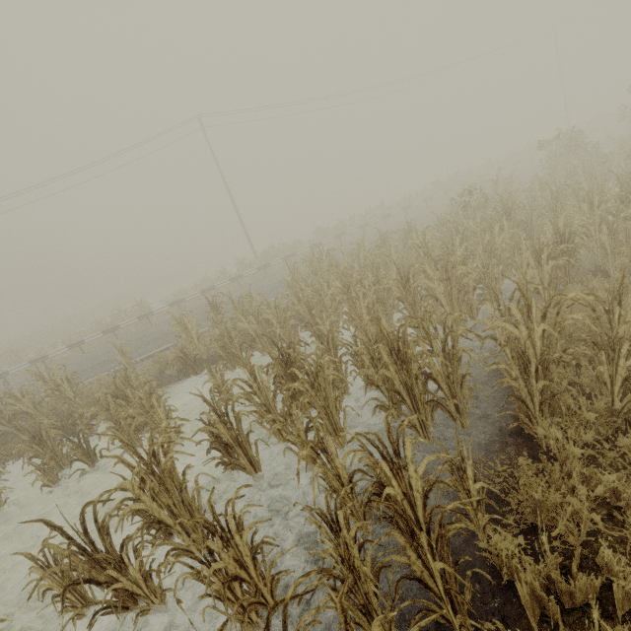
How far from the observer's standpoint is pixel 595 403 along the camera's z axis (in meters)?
3.42

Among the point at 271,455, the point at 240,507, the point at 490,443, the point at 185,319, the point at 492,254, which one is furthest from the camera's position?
the point at 185,319

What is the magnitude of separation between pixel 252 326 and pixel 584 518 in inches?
306

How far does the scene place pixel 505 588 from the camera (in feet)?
8.73

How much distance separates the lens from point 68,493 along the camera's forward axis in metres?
6.87

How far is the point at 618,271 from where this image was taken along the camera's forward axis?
6293mm

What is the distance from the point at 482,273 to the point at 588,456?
4.14 m

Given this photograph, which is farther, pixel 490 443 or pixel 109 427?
pixel 109 427

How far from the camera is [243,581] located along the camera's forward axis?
2.98 m

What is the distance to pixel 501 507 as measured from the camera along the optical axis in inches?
128

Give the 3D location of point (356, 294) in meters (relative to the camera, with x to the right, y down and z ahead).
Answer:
(0.94, -0.49, 7.29)

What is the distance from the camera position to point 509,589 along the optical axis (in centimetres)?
265

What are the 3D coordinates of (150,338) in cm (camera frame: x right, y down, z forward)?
(-792, 111, 1513)

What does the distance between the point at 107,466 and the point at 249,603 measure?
6591 millimetres

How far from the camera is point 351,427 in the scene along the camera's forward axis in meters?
5.35

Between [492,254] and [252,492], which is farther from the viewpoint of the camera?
[492,254]

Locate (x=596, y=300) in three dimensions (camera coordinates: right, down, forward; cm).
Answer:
(281, -15, 315)

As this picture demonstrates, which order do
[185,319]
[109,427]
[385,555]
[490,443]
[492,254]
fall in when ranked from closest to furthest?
1. [385,555]
2. [490,443]
3. [109,427]
4. [492,254]
5. [185,319]

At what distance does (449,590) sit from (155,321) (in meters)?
22.5

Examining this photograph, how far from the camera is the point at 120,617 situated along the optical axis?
3.89 m

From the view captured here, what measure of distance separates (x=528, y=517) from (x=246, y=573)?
8.90 feet

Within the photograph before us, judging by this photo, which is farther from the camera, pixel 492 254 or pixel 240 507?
pixel 492 254
